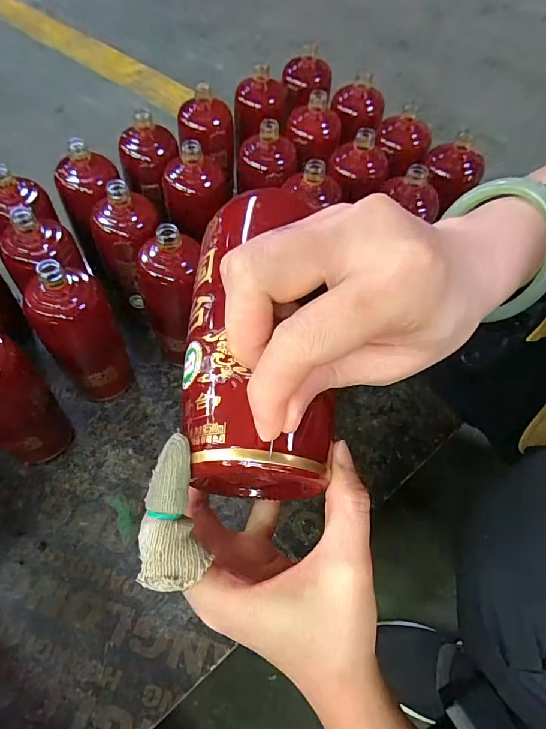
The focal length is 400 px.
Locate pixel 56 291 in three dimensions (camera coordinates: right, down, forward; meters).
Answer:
(-0.222, -0.068, 0.410)

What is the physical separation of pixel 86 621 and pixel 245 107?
745 millimetres

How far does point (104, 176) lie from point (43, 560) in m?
0.483

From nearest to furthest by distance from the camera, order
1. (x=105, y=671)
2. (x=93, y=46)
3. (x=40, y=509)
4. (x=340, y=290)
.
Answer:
(x=340, y=290) → (x=105, y=671) → (x=40, y=509) → (x=93, y=46)

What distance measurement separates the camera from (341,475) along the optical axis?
7.39 inches

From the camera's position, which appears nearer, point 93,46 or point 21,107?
point 21,107

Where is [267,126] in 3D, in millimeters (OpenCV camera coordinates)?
(-12, -295, 579)

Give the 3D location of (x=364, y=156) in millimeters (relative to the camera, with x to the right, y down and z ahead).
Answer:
(115, -262, 592)

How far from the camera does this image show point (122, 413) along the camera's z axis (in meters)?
0.518

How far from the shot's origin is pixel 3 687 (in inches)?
12.74

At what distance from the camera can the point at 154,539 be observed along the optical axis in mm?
157

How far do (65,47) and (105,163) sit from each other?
1051mm

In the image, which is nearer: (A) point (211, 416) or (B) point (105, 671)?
(A) point (211, 416)

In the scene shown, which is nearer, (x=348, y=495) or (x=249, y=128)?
(x=348, y=495)

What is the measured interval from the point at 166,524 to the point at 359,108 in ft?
2.373

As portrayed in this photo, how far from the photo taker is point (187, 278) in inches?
18.08

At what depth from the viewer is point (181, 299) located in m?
0.463

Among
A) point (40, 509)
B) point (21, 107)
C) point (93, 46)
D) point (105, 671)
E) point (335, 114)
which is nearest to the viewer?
point (105, 671)

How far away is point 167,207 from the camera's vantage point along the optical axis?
590mm

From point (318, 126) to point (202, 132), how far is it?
16.8cm

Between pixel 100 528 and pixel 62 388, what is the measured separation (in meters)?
0.214

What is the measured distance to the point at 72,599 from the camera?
37.6 cm

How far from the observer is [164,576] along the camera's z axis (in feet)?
0.504
